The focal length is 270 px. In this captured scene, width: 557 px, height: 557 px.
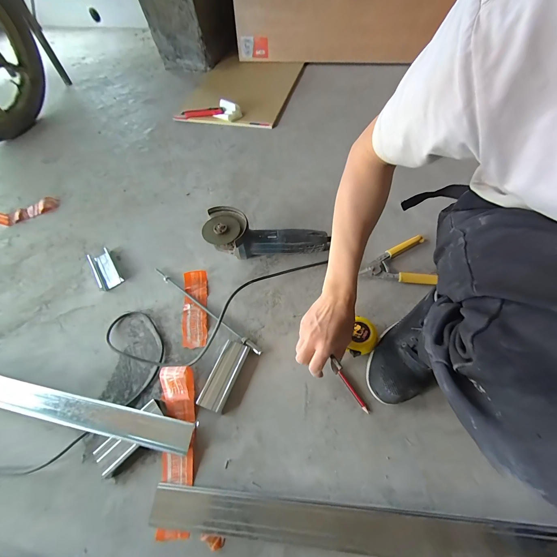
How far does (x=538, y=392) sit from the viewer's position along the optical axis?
0.132m

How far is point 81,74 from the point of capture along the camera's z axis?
120.9cm

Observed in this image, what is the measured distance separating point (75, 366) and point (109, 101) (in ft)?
3.471

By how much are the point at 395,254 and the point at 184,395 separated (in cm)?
52.6

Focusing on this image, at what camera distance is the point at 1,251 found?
72.7cm

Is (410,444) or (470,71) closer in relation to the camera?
(470,71)

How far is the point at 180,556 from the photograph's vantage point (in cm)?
39.8

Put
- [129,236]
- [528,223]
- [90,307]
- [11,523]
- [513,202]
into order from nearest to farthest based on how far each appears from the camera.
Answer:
[528,223] < [513,202] < [11,523] < [90,307] < [129,236]

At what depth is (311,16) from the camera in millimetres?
1005

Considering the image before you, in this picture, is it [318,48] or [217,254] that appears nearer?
[217,254]

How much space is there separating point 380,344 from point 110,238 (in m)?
0.697

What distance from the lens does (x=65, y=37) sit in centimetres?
139.8

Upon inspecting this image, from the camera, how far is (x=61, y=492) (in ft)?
1.485

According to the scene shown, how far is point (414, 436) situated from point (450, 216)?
1.170ft

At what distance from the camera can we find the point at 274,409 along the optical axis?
49.1 cm

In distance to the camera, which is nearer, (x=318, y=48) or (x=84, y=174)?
(x=84, y=174)

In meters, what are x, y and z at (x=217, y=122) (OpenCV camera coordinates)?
(-0.214, -0.547, 0.957)

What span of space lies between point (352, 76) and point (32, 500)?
4.796ft

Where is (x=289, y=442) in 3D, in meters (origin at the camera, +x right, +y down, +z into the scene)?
(0.018, 0.279, 0.464)

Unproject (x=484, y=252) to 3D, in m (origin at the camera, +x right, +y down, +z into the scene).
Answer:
(0.184, -0.023, 0.244)

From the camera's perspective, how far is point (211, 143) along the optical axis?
2.959 feet

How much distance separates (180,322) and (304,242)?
0.325 metres

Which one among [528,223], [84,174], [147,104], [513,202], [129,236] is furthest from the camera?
[147,104]
